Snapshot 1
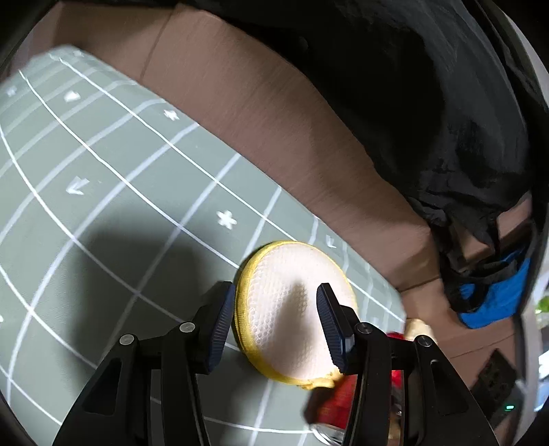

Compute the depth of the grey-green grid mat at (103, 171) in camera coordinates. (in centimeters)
9.8
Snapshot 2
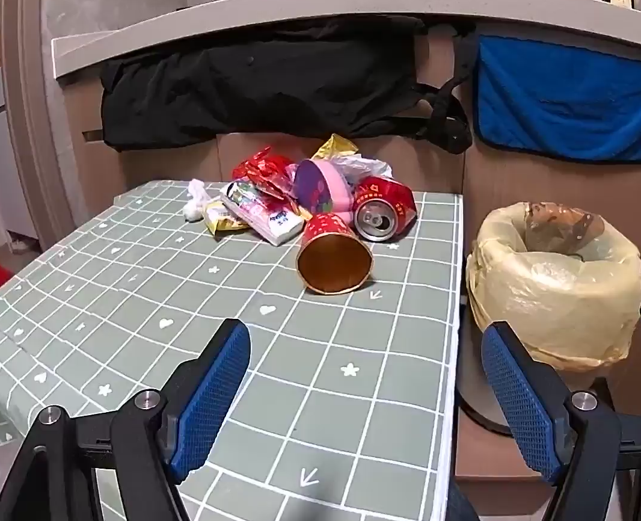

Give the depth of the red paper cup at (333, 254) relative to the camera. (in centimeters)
36.0
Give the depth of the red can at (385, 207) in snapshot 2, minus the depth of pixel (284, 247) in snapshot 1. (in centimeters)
27.3
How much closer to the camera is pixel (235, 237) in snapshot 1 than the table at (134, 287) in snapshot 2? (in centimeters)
25.2
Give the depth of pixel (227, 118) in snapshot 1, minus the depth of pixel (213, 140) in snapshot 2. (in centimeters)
-48.5
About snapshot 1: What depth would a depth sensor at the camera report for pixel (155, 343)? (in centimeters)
6.7
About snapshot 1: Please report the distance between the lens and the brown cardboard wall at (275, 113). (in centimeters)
15.1
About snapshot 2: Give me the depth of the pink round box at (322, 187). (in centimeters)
44.2
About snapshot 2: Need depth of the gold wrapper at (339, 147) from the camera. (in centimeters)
53.7
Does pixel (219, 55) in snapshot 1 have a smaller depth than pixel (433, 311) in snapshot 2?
yep
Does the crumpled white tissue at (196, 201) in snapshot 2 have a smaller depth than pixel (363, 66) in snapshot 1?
nope
